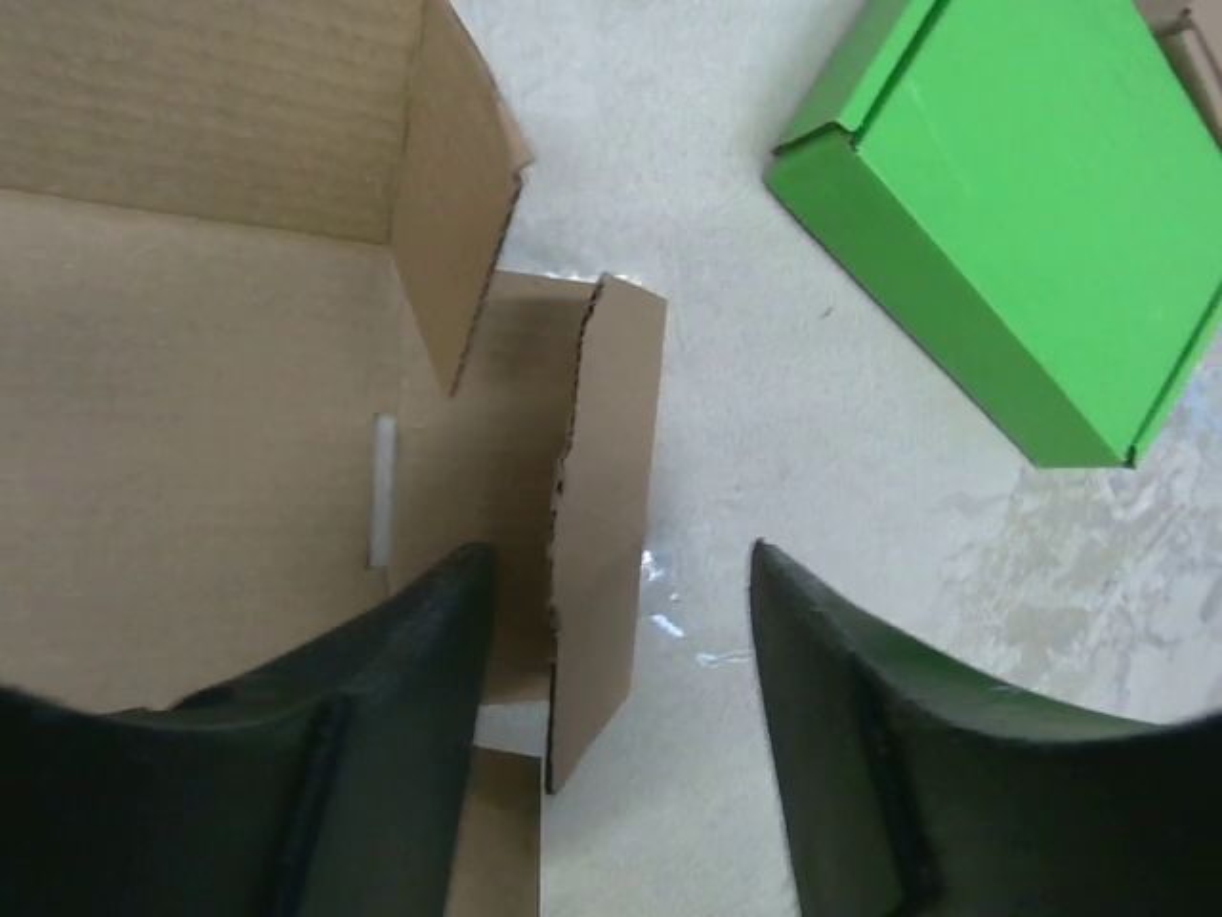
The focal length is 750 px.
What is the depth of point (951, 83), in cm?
15.5
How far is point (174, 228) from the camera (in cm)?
12.5
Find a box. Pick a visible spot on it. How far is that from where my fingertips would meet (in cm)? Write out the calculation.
Where the fingertips would meet: at (619, 560), depth ≈ 14.9 cm
Box: at (1003, 163), depth ≈ 16.3 cm
Ahead = object depth − fingertip depth = 16.3 − 14.9 = 1.4 cm
Right of the fingertips ≈ 8.4 cm
Down from the fingertips ≈ -8.5 cm
Total distance = √(ahead² + right² + down²) = √(1.4² + 8.4² + (-8.5)²) = 12.0 cm
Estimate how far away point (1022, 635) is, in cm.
22.8
